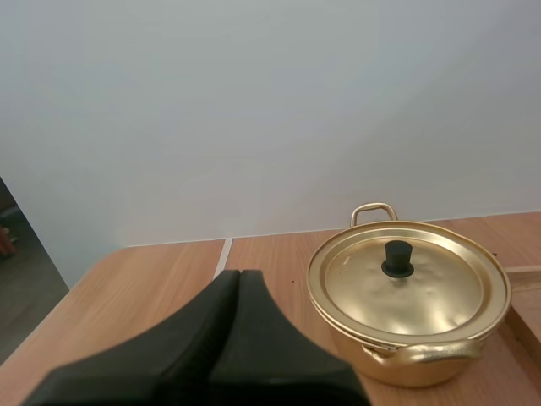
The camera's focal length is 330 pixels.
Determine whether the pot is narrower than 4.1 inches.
No
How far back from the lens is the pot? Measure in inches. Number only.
10.5
